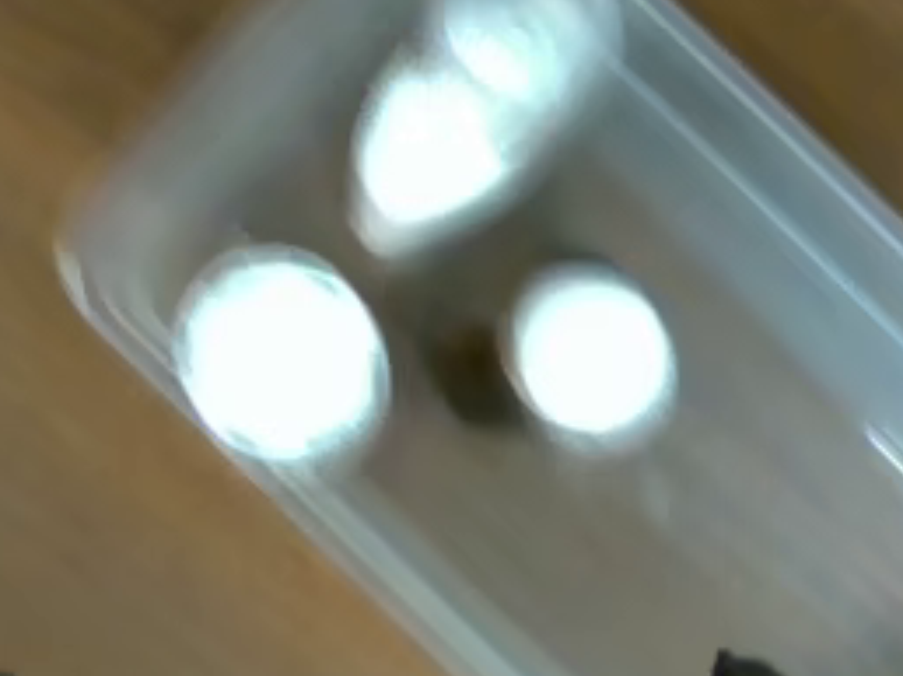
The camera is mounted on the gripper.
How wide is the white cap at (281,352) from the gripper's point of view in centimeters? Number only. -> 3.6
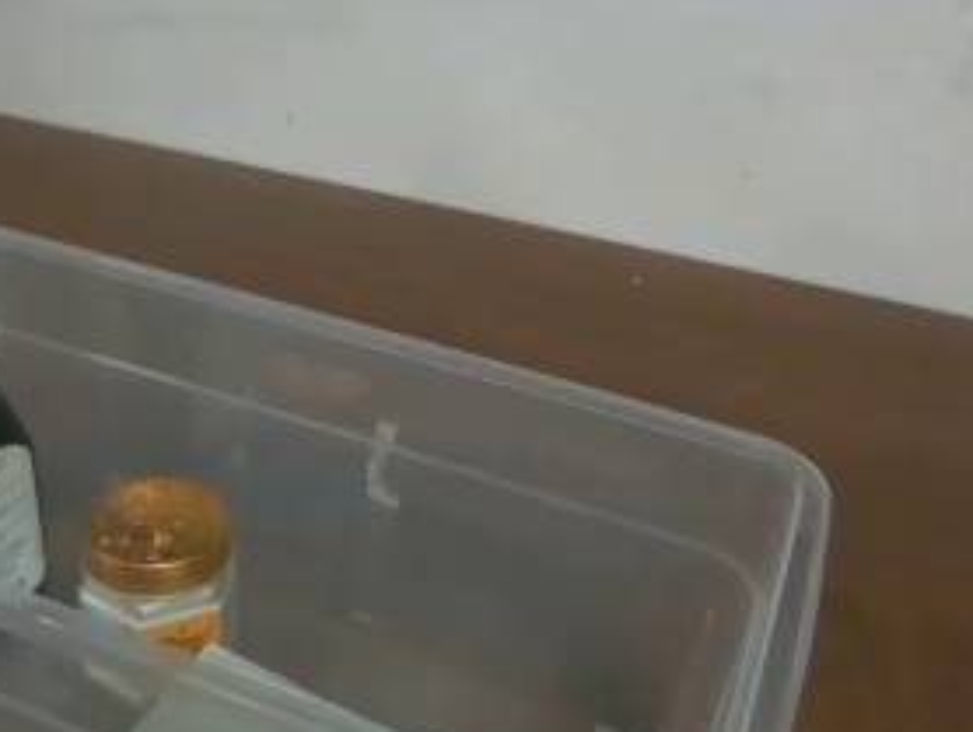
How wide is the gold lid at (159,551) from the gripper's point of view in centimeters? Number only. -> 3.8
